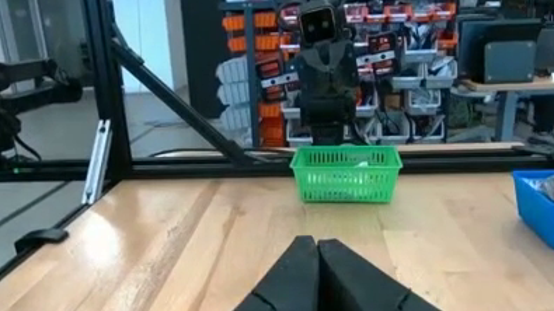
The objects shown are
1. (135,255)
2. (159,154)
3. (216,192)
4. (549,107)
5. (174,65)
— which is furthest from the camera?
(174,65)

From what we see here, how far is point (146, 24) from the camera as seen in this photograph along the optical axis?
402.3cm

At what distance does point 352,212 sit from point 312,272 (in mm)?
524

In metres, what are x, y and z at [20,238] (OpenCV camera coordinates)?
(-0.317, 0.103, 0.549)

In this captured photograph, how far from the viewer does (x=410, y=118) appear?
2165 mm

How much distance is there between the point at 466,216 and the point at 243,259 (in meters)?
0.28

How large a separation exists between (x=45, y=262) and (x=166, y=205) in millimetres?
186

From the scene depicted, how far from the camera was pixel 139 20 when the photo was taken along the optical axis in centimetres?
402.0

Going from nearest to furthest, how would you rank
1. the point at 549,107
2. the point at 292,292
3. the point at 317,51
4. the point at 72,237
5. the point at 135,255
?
the point at 292,292 → the point at 135,255 → the point at 72,237 → the point at 317,51 → the point at 549,107

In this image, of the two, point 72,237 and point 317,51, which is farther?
point 317,51

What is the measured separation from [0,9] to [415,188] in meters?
4.37

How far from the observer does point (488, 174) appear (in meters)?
0.70

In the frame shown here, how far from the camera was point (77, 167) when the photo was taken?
0.79m

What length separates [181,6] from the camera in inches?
153.24

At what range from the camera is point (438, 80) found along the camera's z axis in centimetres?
206.4

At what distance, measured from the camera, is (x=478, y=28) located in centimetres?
205.6

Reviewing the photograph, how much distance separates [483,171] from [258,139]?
1827 mm

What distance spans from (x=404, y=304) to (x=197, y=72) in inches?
157.61

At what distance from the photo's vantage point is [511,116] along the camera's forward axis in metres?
2.37

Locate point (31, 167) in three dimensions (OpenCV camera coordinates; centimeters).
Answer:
(-44.1, 2.2, 80.5)

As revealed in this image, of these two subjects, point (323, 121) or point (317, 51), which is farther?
point (323, 121)

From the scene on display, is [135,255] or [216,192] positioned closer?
[135,255]

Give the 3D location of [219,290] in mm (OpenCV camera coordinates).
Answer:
(-56, 131, 434)
